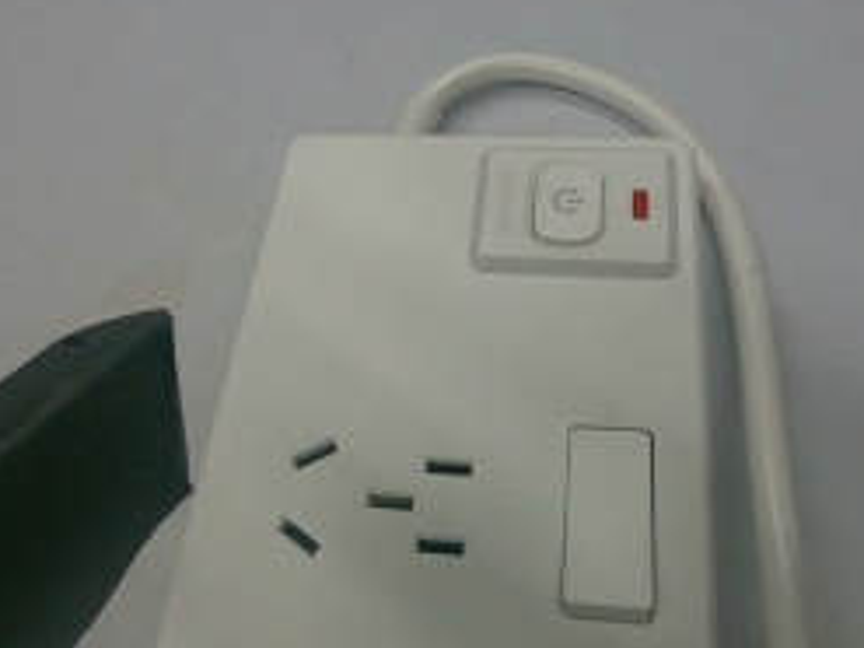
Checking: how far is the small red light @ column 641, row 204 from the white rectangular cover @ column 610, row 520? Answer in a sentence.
The estimated distance from the white rectangular cover to the small red light is 2.3 inches.
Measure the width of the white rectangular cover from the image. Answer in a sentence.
Width-wise, the white rectangular cover comes in at 0.5 inches.
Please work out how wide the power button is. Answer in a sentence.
The breadth of the power button is about 0.5 inches.
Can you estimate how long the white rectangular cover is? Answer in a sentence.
The longest side of the white rectangular cover is approximately 1.1 inches.
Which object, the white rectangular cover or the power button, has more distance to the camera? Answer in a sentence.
Of the white rectangular cover and the power button, the one farther from the camera is the power button.
